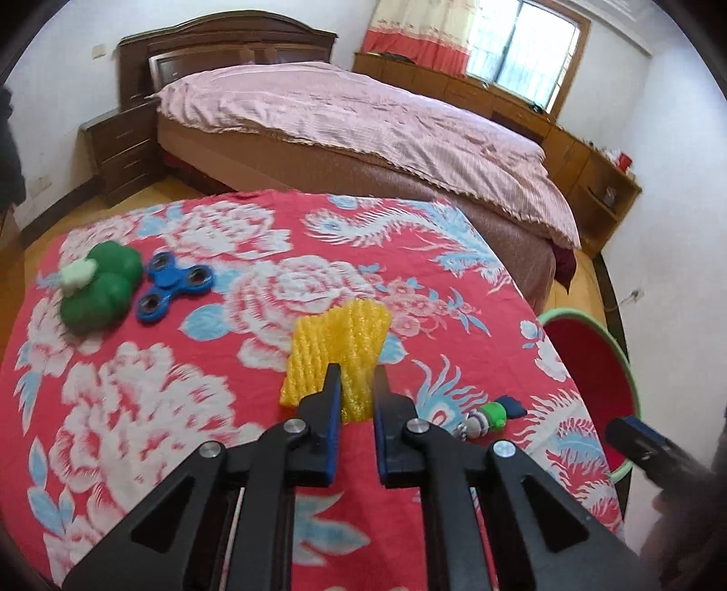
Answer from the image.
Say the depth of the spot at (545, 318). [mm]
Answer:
Somewhere near 297 millimeters.
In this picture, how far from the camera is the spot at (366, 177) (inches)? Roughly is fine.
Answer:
About 27 inches.
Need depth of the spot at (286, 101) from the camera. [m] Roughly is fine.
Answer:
The camera is 0.85 meters from the spot at (286, 101).
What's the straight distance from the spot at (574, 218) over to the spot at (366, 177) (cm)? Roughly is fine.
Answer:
About 231 centimeters apart.
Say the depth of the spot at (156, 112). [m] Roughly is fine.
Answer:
About 0.93 meters.
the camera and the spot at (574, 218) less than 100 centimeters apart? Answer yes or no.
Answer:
No.
